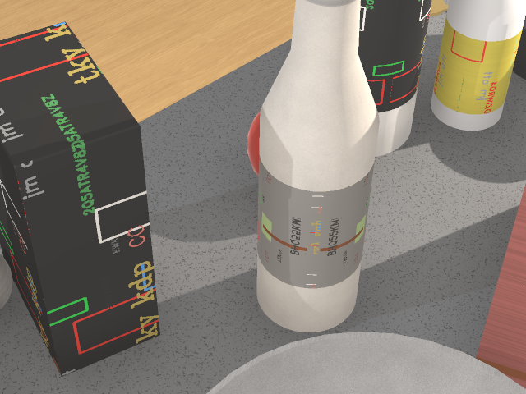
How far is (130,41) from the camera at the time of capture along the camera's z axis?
2.069 metres

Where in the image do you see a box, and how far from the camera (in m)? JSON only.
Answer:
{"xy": [73, 200], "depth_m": 0.465}

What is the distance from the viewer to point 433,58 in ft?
2.488

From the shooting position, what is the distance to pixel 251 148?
625 millimetres

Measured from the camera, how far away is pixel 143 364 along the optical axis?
555mm

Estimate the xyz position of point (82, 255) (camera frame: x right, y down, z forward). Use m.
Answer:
(-0.090, 0.029, 0.492)

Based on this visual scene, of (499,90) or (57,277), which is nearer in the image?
(57,277)

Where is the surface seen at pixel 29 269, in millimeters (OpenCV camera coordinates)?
(-121, 38, 511)

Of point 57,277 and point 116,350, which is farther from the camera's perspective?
point 116,350

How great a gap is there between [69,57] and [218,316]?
7.07 inches

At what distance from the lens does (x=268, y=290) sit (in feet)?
1.846

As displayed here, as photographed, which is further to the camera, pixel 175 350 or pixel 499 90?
pixel 499 90

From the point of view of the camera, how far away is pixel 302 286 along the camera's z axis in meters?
0.543

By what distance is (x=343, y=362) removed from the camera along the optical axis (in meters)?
0.490

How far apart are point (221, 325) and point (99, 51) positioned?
5.079 feet

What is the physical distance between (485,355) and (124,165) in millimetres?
208

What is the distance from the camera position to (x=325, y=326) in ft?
1.872

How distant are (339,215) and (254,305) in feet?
0.349
